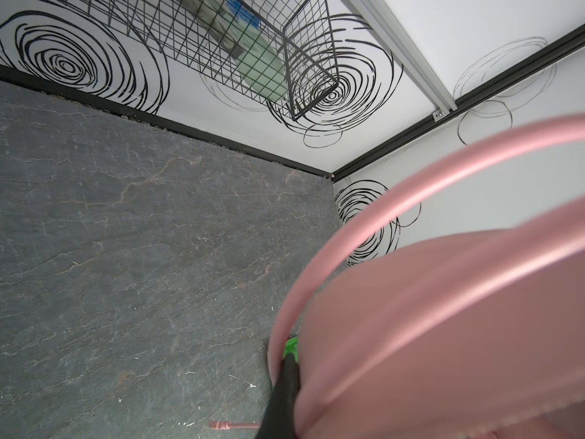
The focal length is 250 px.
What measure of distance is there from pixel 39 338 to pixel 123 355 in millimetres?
103

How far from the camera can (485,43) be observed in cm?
49.6

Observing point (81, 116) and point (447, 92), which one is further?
point (447, 92)

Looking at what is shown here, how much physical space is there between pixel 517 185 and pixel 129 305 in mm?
845

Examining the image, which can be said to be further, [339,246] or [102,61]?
[102,61]

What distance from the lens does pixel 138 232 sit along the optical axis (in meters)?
0.453

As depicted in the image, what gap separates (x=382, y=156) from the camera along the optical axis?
817 mm

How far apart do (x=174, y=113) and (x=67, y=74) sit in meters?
0.175

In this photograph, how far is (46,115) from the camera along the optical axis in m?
0.418

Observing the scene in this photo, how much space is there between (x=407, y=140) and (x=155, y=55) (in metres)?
0.671

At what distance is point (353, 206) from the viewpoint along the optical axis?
35.62 inches

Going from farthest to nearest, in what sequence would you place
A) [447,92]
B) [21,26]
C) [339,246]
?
1. [447,92]
2. [21,26]
3. [339,246]

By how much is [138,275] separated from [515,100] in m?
0.901

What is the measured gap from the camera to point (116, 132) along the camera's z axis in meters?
0.479

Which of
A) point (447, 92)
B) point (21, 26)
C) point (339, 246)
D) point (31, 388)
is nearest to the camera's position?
point (339, 246)

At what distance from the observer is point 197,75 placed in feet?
1.625

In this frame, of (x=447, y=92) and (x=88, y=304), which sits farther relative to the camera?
(x=447, y=92)

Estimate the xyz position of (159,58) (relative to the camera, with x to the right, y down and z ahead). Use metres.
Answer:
(-0.238, -0.271, 0.455)

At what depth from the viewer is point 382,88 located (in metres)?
0.587

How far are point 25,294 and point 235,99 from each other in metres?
0.470

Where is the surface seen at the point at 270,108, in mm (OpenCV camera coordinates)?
(-53, -251, 602)

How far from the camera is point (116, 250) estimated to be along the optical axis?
425mm

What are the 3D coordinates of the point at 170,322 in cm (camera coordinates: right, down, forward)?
(-21.6, 17.2, 44.4)
